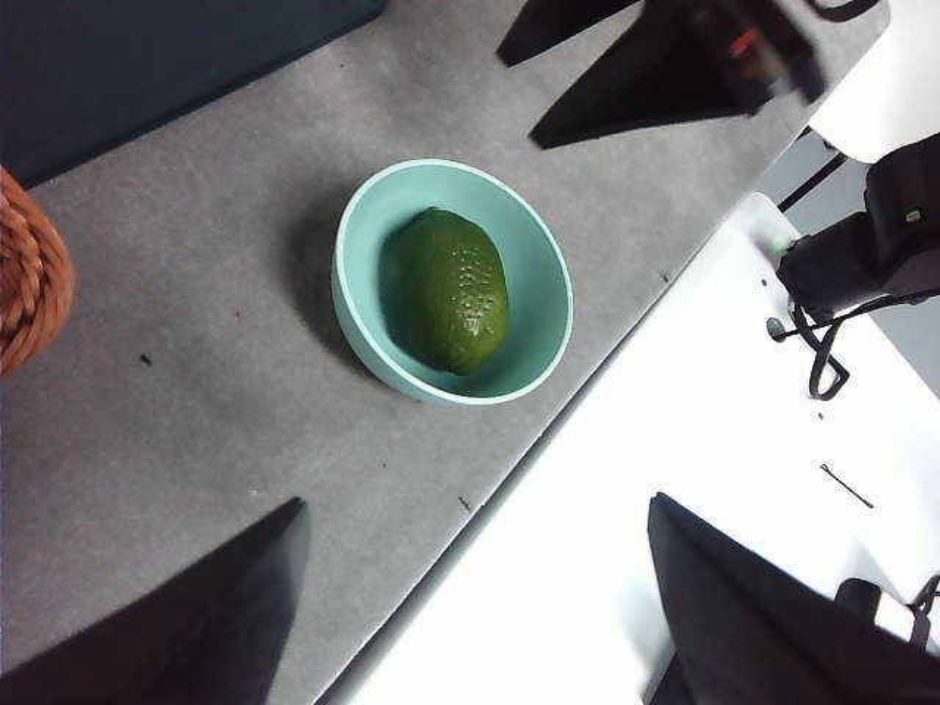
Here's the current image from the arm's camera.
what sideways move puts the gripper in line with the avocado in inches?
0.7 inches to the left
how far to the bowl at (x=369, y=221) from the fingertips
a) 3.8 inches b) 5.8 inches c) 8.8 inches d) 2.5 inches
c
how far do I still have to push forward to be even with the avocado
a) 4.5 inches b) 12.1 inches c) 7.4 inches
c
